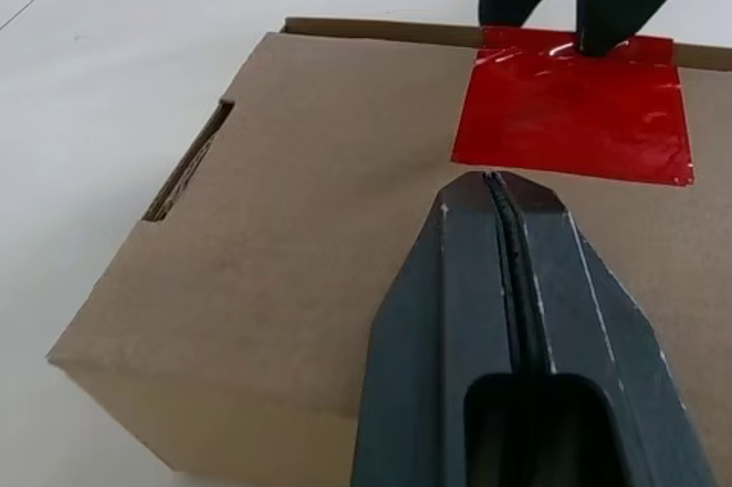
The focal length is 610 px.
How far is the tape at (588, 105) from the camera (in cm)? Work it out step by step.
Physical span ≈ 4.6 cm
Endpoints: (467, 95), (683, 113)
Span in the image = √((683 − 467)² + (113 − 95)²) = 217 px
Depth = focal length × physical span ÷ span in the image = 610 × 4.6 ÷ 217 = 12.9 cm
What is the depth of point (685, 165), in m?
0.12
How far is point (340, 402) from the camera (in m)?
0.08
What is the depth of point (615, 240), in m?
0.10
